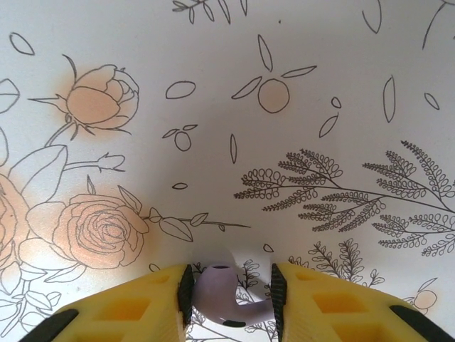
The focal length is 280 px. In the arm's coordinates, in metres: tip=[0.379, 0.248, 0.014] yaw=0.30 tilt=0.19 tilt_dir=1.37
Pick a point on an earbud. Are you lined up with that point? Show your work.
Earbud: at (214, 291)
Spot straight below the gripper: (233, 276)
Offset right in the image ≈ -0.006 m
Offset up in the image ≈ -0.002 m
Image right, in the arm's axes = (cos(yaw), sin(yaw)) = (cos(0.30), sin(0.30)) = (0.955, 0.296)
Image up, in the arm's axes = (-sin(yaw), cos(yaw)) = (-0.296, 0.955)
Move = offset right × image right + offset up × image up = -0.006 × (0.955, 0.296) + (-0.002) × (-0.296, 0.955) = (-0.005, -0.004) m
Goal = tip + move = (0.379, 0.248) + (-0.005, -0.004) = (0.374, 0.244) m
Distance to move = √((-0.005)² + (-0.004)²) = 0.006 m
Lined up (within 0.02 m)? 0.006 < 0.02, so yes
